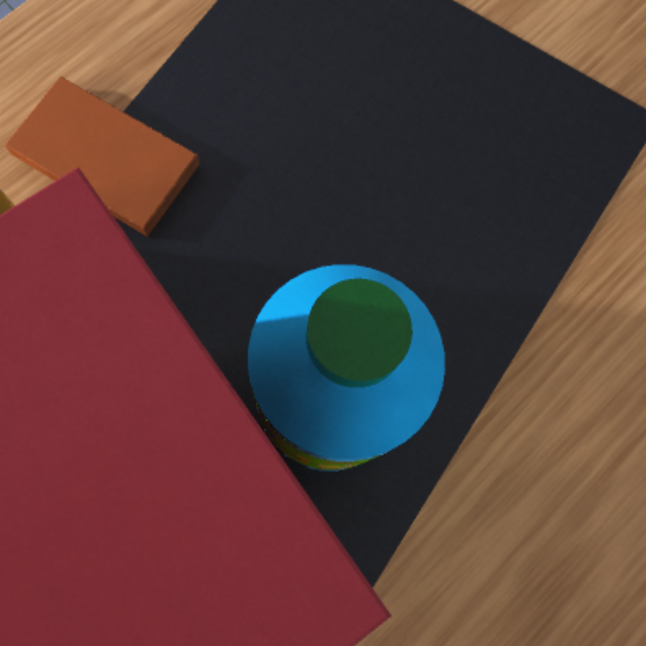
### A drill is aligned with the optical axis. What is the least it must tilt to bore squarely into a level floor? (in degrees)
14°

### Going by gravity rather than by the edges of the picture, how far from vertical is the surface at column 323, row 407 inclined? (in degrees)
35°

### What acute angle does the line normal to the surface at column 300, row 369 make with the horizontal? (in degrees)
35°

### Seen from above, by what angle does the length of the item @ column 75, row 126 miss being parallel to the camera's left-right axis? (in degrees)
31°

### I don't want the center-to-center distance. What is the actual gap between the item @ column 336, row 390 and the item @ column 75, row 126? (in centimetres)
8.9 centimeters

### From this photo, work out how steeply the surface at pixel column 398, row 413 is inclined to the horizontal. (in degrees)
55°

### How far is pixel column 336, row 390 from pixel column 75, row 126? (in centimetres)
23.0 centimeters

